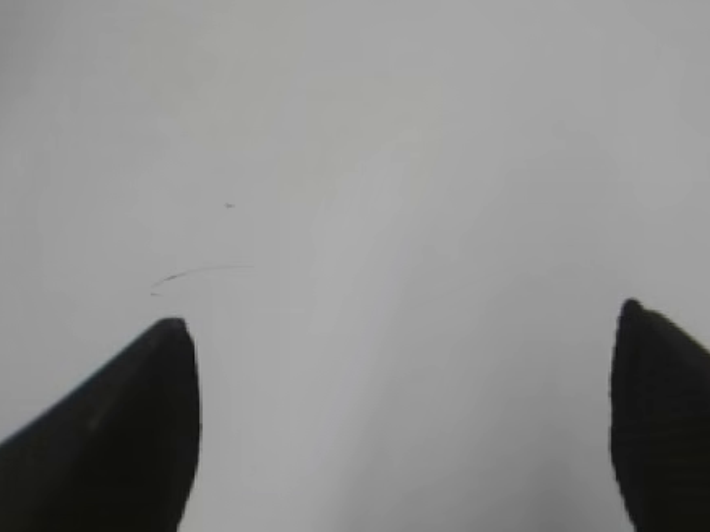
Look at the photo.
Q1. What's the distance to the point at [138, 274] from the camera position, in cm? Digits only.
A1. 37.5

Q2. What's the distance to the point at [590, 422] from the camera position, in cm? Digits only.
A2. 33.4

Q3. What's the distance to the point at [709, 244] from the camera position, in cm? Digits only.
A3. 38.0

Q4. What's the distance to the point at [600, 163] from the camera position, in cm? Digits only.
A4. 40.7

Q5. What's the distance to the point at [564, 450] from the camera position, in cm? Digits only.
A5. 32.8

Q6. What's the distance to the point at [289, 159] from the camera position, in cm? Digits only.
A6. 41.0

